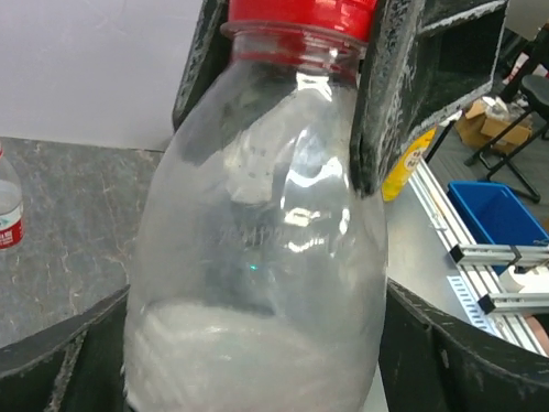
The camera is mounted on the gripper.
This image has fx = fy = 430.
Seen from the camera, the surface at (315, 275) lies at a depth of 83 millimetres.
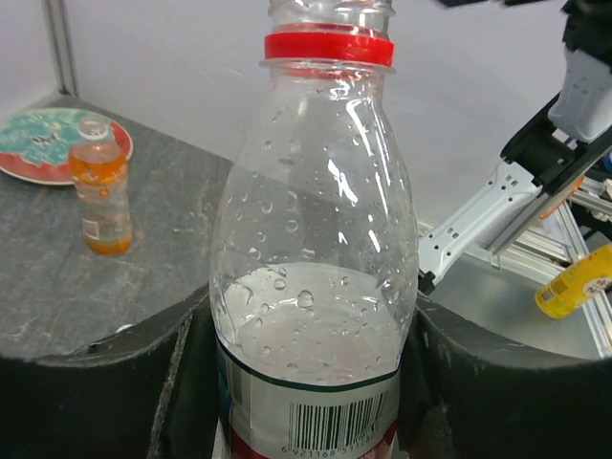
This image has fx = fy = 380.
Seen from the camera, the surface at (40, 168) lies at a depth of 619 millimetres.
